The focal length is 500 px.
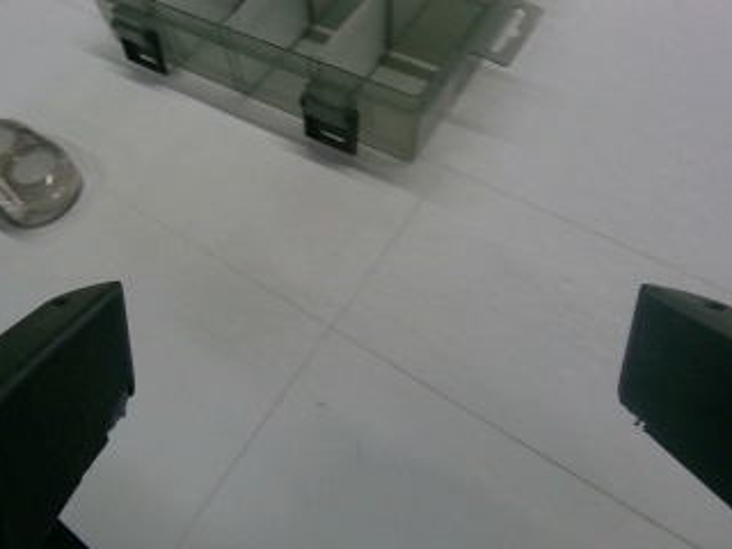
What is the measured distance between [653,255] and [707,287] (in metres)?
0.022

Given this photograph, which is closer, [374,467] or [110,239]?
[374,467]

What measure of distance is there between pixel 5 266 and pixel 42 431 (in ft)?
0.631

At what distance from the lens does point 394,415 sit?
18.0 centimetres

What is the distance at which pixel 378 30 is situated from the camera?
0.789ft

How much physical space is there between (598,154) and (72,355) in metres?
0.232

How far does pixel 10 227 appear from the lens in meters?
0.219

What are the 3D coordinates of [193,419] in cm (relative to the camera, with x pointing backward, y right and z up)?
(-17.9, -6.4, -5.3)

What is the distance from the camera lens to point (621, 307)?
0.653 ft

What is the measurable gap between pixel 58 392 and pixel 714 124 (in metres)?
0.284

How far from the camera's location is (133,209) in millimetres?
223

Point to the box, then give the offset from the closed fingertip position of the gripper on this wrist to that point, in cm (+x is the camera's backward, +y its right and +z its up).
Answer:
(337, 58), offset (-10.7, -1.3, 10.2)

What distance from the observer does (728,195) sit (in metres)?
0.224

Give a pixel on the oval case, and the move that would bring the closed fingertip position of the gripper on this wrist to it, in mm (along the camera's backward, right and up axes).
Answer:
[17, 172], offset (-98, -157, 52)

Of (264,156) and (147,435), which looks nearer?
(147,435)

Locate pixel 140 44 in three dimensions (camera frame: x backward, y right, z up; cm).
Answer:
(-24.4, -11.5, 11.7)

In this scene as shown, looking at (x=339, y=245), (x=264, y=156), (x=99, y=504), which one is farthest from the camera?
(x=264, y=156)

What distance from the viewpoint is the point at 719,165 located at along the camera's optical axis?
0.758ft

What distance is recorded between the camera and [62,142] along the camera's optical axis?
0.242m
